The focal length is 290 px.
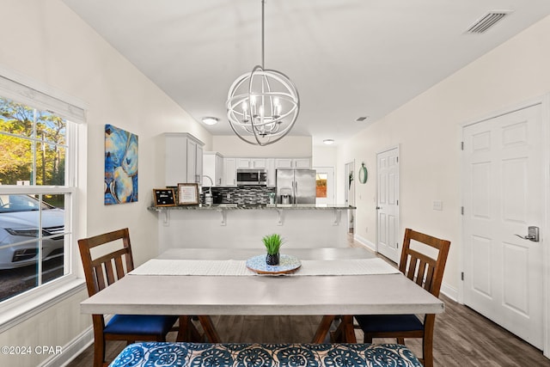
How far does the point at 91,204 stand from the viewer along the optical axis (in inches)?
93.7

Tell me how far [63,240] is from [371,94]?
3.81 meters

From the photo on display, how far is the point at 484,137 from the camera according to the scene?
2.88 m

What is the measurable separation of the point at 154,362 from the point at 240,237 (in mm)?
2526

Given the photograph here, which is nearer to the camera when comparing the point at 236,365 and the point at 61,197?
the point at 236,365

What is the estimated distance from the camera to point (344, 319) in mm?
1793

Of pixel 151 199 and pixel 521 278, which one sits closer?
pixel 521 278

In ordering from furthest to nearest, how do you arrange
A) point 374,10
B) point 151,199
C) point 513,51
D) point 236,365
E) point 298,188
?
point 298,188
point 151,199
point 513,51
point 374,10
point 236,365

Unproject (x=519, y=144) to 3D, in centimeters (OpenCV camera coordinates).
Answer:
(207, -33, 247)

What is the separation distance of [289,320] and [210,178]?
12.2 feet

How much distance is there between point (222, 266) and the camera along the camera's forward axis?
1.96 meters

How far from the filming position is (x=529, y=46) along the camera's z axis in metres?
2.36

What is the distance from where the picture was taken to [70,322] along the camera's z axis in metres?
2.17

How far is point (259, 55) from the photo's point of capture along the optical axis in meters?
2.83

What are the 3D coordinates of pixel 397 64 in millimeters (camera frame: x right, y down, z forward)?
(1275, -1235, 3047)

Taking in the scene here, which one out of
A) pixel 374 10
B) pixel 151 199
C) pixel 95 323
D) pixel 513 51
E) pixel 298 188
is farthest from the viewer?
pixel 298 188

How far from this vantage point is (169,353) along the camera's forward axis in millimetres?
1294

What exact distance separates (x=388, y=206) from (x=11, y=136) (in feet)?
16.3

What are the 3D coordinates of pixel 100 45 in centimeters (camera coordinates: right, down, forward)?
(-149, -119, 251)

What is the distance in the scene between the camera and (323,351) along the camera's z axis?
1319mm

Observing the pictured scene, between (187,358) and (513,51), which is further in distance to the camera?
(513,51)

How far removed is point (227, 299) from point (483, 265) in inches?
108

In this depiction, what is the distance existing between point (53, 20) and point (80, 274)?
186 centimetres
